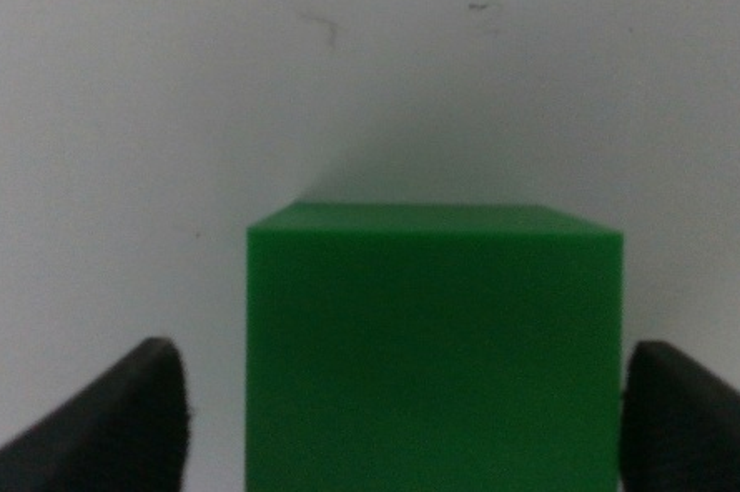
### how far should the hand go to the side and up or down to be in front of the green cube at pixel (433, 361)
3 millimeters to the right and 11 millimeters up.

